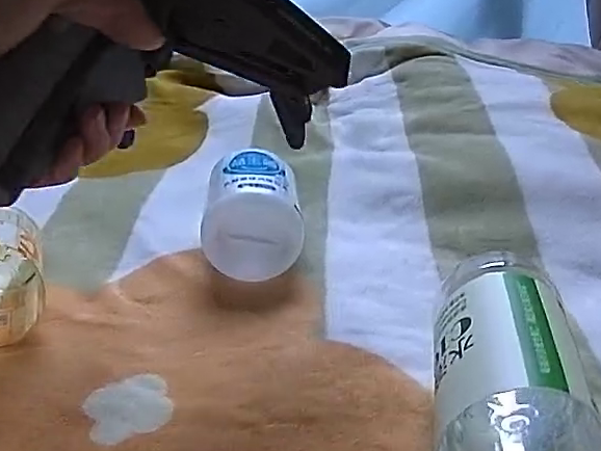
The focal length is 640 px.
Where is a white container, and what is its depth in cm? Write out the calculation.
Pixel: (252, 235)
Endpoints: (243, 281), (268, 152)
Size in pixels = √((268 − 243)² + (281 − 152)²) = 131 px
Physical size ≈ 7.7 cm
Distance from the camera = focal length × physical size ÷ size in pixels = 640 × 7.7 ÷ 131 = 37.6 cm
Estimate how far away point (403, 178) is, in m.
0.457
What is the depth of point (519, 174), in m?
0.438
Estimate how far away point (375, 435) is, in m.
0.261
